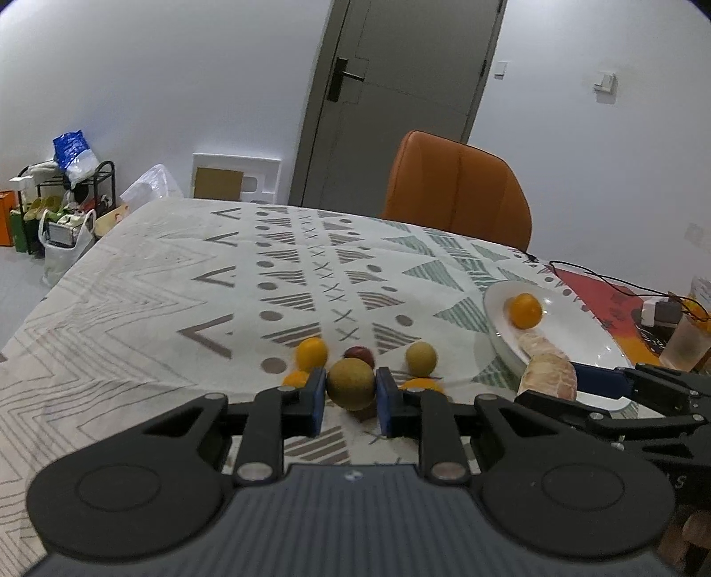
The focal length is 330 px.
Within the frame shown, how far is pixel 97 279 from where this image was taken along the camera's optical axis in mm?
248

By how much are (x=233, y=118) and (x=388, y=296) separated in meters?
1.481

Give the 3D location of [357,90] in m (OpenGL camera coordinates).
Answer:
(0.023, 1.010, -1.394)

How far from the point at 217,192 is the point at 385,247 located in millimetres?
1362

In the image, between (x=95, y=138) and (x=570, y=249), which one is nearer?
(x=570, y=249)

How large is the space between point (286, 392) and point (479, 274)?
39.5cm

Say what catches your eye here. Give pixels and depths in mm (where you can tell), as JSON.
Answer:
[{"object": "yellow-green fruit", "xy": [421, 359], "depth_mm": 251}, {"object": "plastic cup", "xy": [690, 342]}, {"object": "orange chair", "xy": [457, 186], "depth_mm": 815}, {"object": "patterned tablecloth", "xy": [133, 311], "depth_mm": 230}, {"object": "white adapter", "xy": [649, 312]}, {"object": "red fruit", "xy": [359, 354]}]

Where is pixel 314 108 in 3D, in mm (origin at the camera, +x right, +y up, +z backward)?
(-184, 912, -1416)

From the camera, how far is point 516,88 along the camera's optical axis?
1209 millimetres

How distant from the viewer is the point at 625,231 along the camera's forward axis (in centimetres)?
76.4

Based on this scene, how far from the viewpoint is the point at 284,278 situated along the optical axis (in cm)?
32.5

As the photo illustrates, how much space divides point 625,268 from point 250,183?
1.646m

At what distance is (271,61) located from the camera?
1241 mm

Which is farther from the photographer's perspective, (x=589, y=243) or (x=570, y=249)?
(x=570, y=249)

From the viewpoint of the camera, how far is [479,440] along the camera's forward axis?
3.35 inches

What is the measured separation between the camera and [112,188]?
134.6cm

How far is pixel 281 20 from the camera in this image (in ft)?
3.673

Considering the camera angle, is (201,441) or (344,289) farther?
(344,289)
